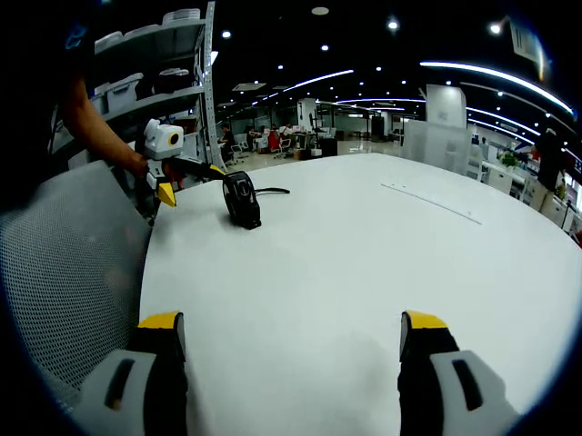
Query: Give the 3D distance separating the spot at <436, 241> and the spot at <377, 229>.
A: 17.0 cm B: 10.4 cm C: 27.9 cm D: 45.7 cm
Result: B
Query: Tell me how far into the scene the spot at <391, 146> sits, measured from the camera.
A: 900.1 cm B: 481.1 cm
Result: B
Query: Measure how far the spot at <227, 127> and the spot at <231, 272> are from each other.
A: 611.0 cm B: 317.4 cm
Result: A
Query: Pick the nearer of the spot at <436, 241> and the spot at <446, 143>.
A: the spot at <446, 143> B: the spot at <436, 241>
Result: B
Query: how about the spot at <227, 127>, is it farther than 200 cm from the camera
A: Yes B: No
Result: A
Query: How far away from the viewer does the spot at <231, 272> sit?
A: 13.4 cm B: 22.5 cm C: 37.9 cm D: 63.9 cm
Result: B
